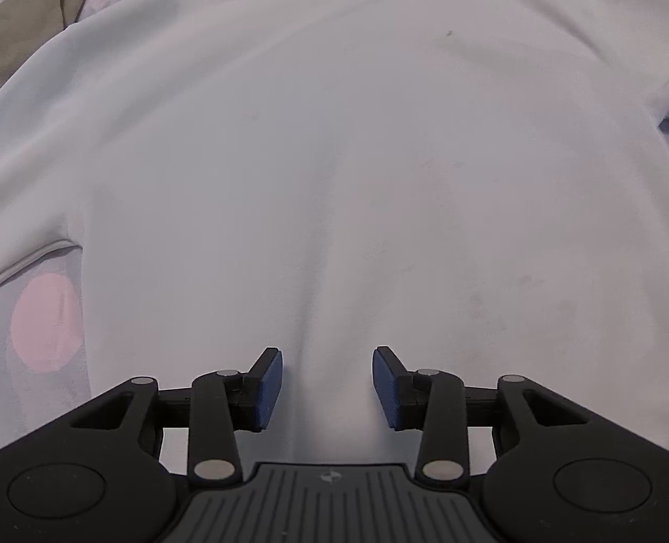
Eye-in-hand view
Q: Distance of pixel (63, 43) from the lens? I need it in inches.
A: 9.3 in
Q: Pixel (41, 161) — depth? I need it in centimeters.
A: 25.1 cm
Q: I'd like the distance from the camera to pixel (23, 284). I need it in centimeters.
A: 21.9 cm
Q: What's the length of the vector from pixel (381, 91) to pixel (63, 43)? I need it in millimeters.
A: 285 mm
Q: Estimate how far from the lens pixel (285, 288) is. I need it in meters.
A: 0.217 m
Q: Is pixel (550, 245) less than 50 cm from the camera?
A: yes
